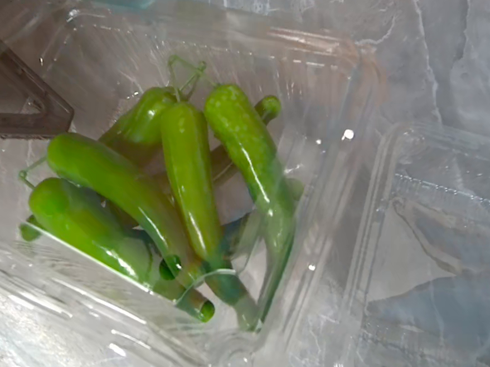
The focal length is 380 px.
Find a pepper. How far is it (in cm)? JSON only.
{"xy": [231, 115], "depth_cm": 17.9}
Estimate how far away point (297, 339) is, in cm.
23.1
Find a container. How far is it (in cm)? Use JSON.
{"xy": [93, 37], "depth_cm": 25.5}
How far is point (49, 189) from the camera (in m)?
0.17
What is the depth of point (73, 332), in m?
0.23
